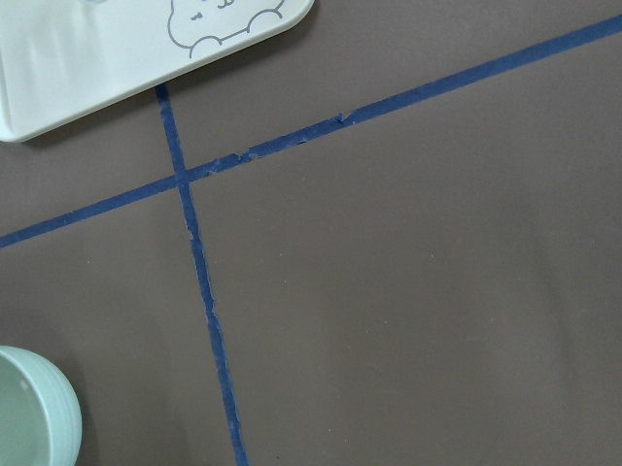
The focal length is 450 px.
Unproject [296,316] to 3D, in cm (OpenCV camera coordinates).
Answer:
(-1.1, 6.0, 31.6)

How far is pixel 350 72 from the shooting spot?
0.315 meters

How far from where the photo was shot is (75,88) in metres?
0.379

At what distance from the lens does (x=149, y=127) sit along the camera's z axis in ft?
1.177

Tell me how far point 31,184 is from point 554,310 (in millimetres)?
417

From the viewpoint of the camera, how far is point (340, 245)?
0.310 meters

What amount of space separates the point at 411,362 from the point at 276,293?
10.3 cm

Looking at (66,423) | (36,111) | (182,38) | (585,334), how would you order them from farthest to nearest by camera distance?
(36,111) > (182,38) > (66,423) > (585,334)

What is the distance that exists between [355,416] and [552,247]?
0.546ft

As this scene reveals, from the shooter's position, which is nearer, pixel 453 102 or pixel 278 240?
pixel 453 102

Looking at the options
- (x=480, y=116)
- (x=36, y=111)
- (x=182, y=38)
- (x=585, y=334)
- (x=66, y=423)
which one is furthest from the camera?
(x=36, y=111)

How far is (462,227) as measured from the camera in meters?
0.289

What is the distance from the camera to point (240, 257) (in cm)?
33.0

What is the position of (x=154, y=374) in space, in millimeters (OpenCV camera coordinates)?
(-121, 110, 344)

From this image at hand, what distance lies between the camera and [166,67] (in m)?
0.354

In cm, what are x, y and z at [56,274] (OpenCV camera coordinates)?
(-21.4, 3.6, 37.6)

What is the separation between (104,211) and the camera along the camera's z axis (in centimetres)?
36.6

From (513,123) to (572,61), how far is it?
0.165ft

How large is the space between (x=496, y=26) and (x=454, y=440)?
0.873 ft

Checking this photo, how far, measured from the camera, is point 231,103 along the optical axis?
1.114 ft

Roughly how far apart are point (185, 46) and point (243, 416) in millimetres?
284

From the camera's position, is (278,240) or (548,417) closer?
(548,417)

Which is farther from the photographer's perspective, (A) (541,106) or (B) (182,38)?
(B) (182,38)
